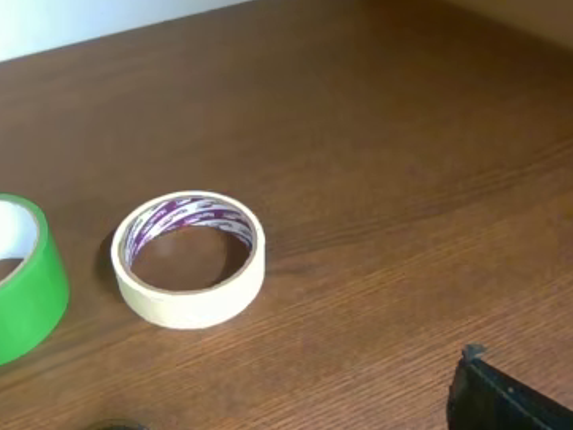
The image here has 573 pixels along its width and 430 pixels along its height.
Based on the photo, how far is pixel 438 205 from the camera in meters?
0.371

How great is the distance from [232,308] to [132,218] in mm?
84

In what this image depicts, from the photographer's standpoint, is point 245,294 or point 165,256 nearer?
point 245,294

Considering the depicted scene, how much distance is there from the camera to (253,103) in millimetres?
468

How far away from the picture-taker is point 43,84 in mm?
491

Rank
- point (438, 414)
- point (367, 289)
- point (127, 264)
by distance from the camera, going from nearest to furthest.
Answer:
point (438, 414) → point (127, 264) → point (367, 289)

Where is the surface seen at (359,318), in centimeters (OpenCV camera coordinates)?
(3.9, 5.7, 29.8)

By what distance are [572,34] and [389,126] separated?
24.2 cm

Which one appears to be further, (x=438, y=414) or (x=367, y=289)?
(x=367, y=289)

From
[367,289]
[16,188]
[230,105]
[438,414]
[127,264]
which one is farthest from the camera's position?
[230,105]

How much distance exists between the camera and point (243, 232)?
325 millimetres

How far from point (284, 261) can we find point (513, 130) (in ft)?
0.770

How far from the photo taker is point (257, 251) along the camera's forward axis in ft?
0.966

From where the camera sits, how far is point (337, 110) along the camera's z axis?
463mm

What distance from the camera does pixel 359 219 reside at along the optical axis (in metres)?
0.357

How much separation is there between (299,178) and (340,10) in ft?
1.110

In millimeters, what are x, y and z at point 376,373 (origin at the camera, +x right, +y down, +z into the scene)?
(44, 79, 272)

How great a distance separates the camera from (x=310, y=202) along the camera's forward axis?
0.369 meters

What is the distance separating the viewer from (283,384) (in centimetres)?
26.4

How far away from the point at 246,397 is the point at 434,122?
29.0 centimetres

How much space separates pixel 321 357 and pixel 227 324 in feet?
0.174

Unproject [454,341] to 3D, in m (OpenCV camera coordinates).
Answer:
(0.085, 0.066, 0.289)

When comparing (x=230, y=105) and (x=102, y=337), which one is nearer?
(x=102, y=337)
